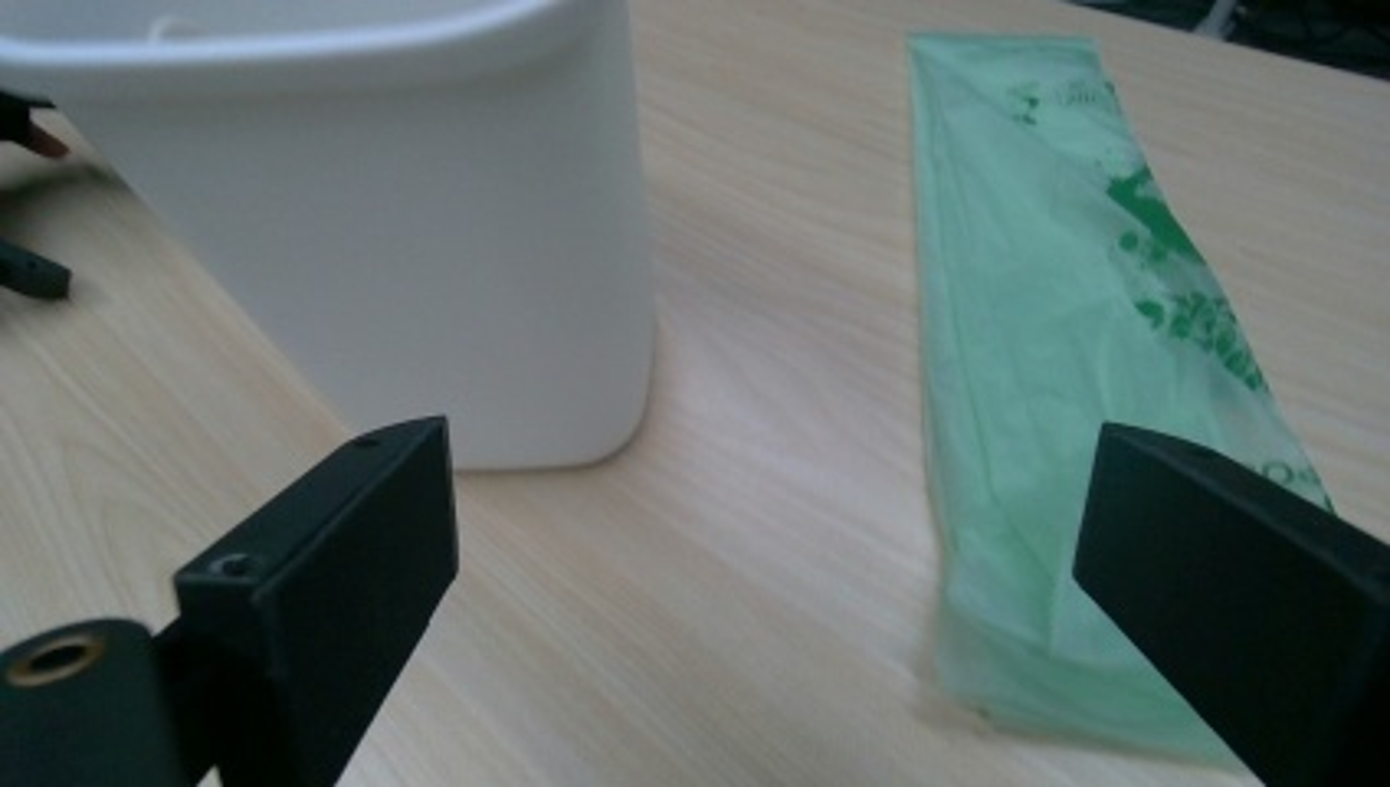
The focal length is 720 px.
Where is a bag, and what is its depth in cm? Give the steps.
Pixel: (1083, 345)
Endpoints: (922, 409), (1269, 395)
Span in pixels = √((1269 − 922)² + (409 − 395)²) = 347 px
Physical span ≈ 12.0 cm
Depth = focal length × physical span / span in pixels = 720 × 12.0 / 347 = 24.9 cm
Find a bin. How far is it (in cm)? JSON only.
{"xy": [378, 198], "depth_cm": 14.9}
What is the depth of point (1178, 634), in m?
0.080
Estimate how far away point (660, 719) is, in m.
0.196
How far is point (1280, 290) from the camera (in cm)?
27.7
